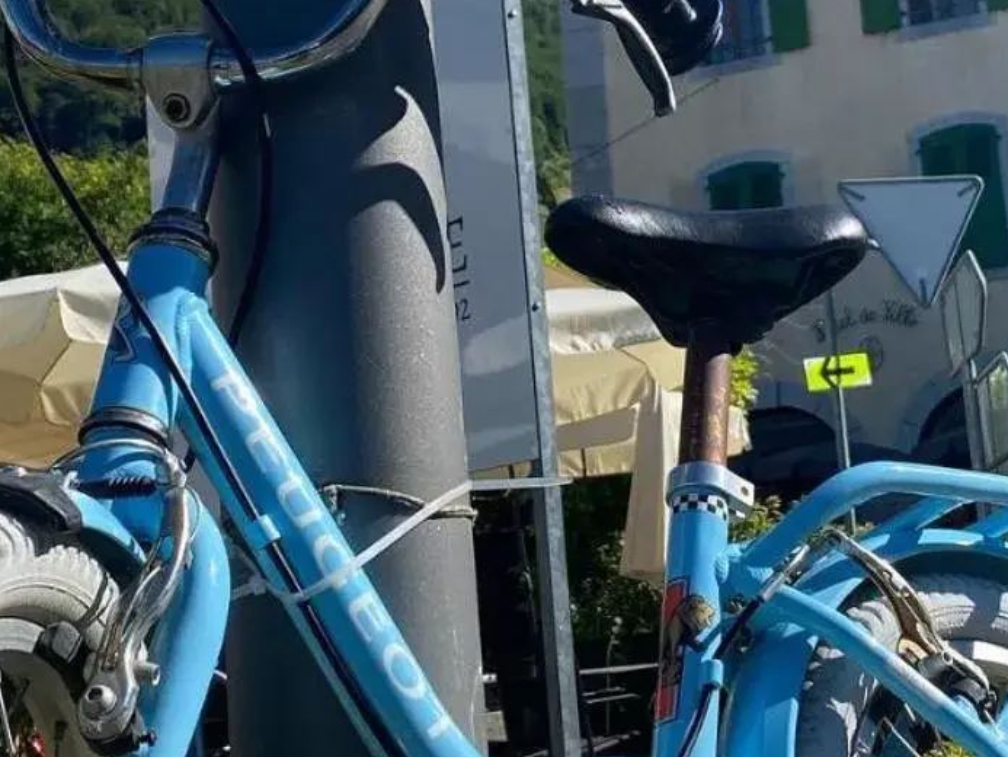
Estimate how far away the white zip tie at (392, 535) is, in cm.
208.2
